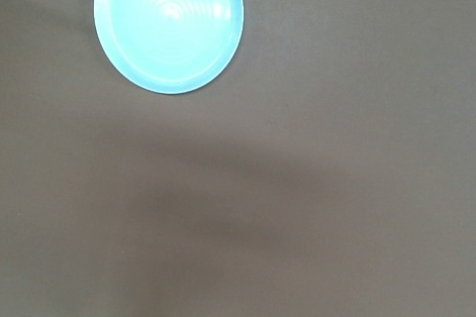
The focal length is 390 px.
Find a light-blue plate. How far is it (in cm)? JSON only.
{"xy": [169, 16], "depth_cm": 49.7}
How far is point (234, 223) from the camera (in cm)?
59.6
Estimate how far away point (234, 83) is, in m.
0.526
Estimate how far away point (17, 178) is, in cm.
58.1
